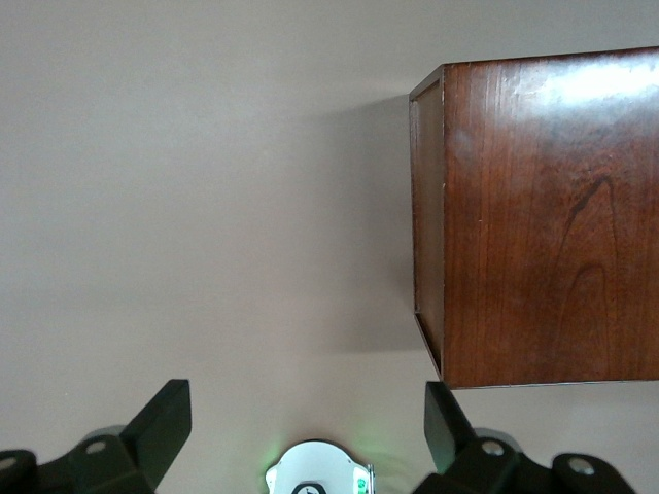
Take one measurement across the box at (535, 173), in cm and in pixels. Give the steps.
Physical size ≈ 33.7 cm
Opposite edges: (533, 59), (541, 382)
Size in the image = √((541 - 533)² + (382 - 59)²) = 323 px
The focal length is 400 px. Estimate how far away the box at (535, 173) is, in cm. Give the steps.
Depth = focal length · physical size / size in the image = 400 · 33.7 / 323 = 41.7 cm
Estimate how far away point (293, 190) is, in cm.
61.6
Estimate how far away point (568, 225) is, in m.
0.401
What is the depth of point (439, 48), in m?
0.559
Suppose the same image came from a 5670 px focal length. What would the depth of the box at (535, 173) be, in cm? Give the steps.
Depth = focal length · physical size / size in the image = 5670 · 33.7 / 323 = 591.6 cm
